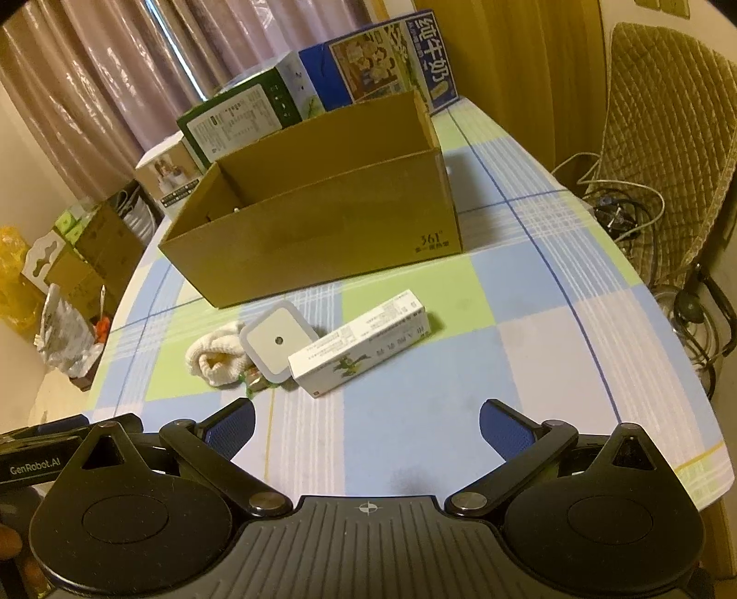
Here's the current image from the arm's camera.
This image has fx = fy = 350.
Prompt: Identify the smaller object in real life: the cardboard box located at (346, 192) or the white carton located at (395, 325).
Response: The white carton

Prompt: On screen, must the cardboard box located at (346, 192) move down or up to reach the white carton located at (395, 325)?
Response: Down

